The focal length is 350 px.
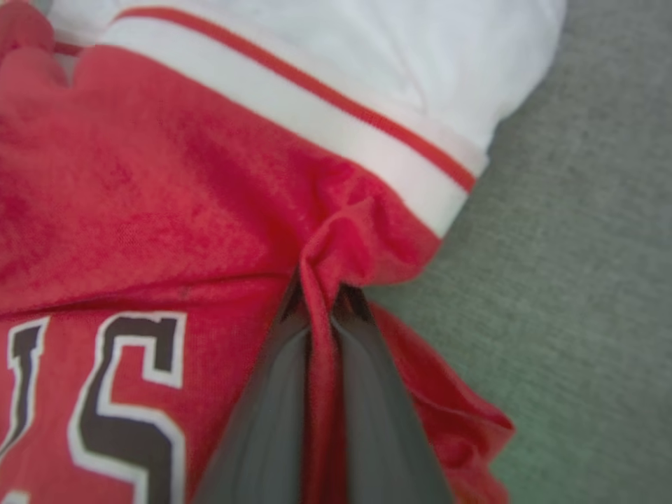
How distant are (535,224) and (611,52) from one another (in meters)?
0.046

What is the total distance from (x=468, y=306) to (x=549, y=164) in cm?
4.0

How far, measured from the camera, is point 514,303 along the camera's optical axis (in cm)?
8.8

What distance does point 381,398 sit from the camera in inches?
2.44

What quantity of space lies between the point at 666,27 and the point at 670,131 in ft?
0.085

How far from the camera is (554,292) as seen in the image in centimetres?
8.6

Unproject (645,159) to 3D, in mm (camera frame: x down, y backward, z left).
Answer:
(-22, -83, -75)

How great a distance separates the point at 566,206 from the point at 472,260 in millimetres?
26

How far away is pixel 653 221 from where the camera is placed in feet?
0.272

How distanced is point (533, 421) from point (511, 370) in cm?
1.5

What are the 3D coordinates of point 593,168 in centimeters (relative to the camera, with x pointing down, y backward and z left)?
(-2.0, -8.4, -6.2)

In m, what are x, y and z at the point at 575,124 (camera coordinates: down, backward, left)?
(-0.031, -0.084, -0.058)

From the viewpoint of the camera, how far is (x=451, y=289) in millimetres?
90

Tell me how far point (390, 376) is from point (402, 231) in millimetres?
33

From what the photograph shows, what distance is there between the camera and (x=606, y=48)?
0.083 m

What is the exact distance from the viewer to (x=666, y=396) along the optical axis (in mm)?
85

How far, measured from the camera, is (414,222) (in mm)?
82

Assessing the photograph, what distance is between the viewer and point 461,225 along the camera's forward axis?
88 mm
